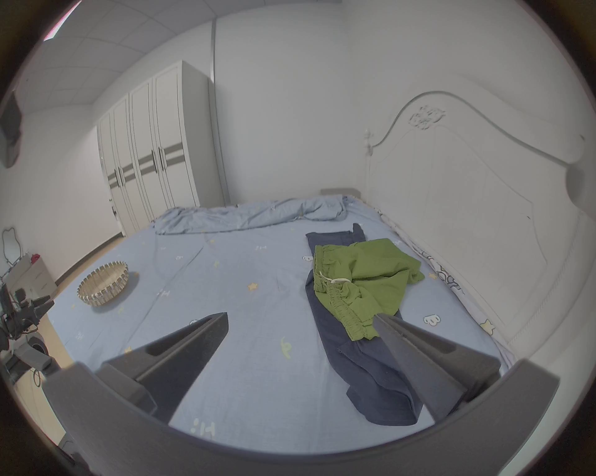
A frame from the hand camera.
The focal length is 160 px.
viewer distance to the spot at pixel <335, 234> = 29 inches
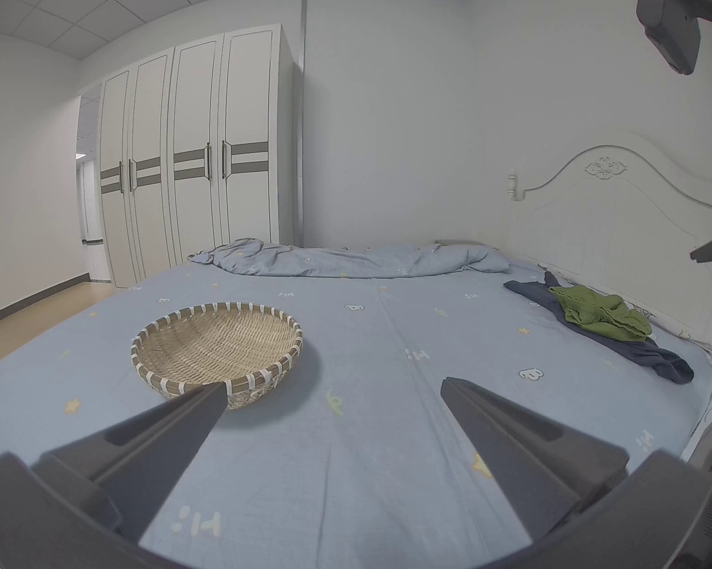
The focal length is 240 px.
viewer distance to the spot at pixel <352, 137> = 66 inches
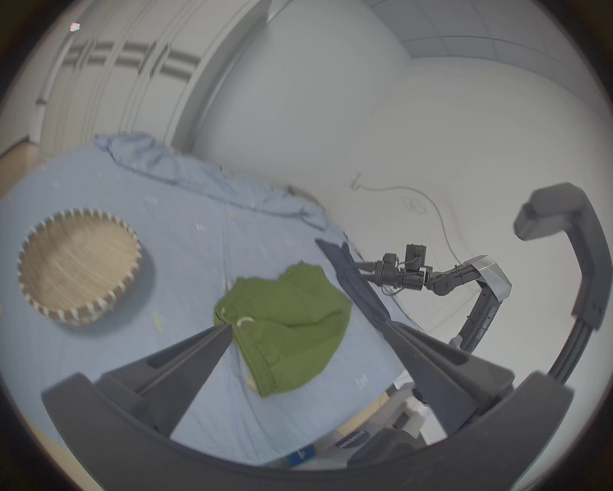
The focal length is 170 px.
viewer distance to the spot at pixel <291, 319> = 15 inches
